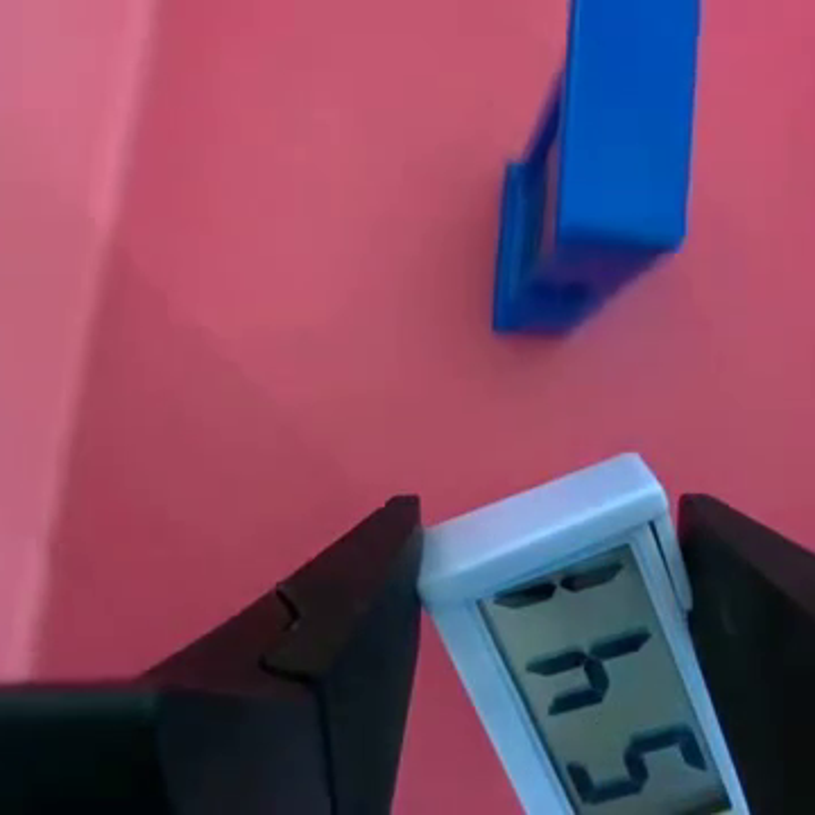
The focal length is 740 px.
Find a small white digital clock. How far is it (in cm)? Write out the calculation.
Position in the image: (551, 580)
Endpoints: (470, 692), (686, 634)
Apparent span = √((686 − 470)² + (692 − 634)²) = 224 px
Real span ≈ 3.0 cm
Distance from the camera = focal length × real span ÷ apparent span = 740 × 3.0 ÷ 224 = 9.9 cm
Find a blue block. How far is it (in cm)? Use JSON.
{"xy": [596, 184], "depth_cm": 8.8}
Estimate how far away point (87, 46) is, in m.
0.142
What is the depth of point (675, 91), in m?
0.090
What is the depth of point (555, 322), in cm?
13.9
